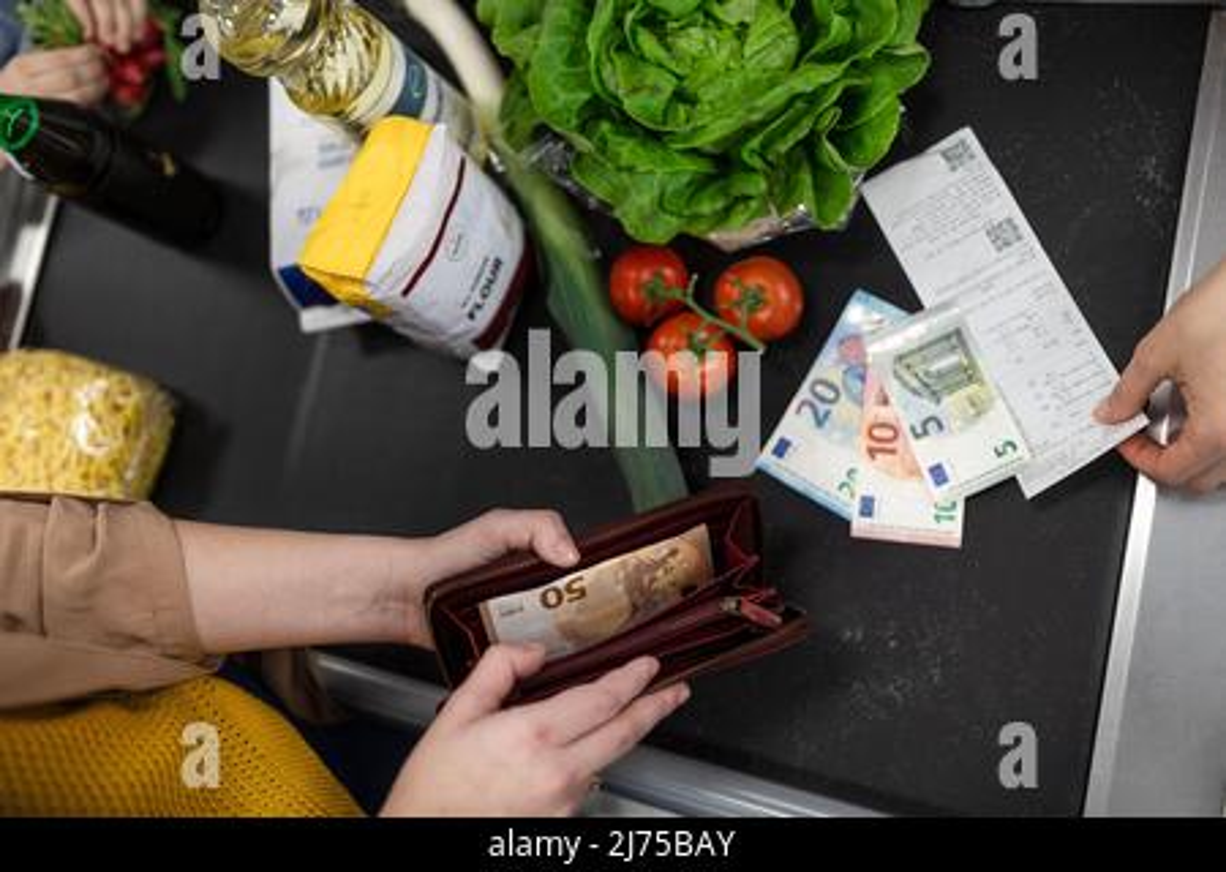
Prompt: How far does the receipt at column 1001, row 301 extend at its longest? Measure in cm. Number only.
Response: 22.1

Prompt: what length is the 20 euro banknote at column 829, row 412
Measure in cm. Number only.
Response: 13.6

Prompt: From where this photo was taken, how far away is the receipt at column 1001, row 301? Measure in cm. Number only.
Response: 109.7

